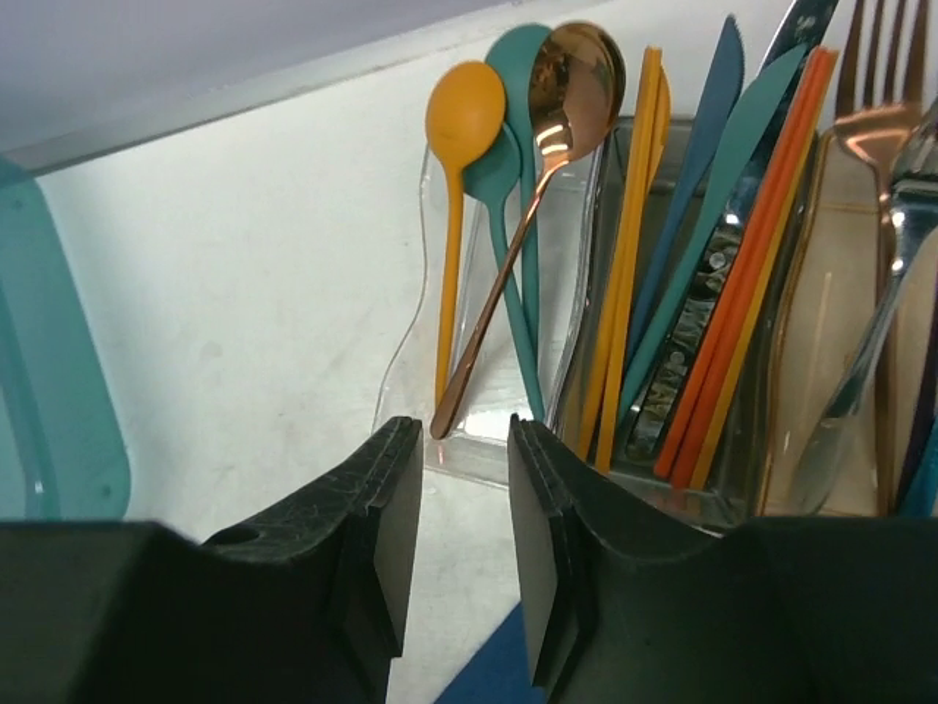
Q1. For alignment with the copper fork, would you move the gripper left or right?
A1. right

Q2. What is the fingertip distance to the copper spoon located at (578, 74) in inches?
A2. 5.8

Q3. Guess how far the copper fork is from the lens. Use inches.
A3. 8.1

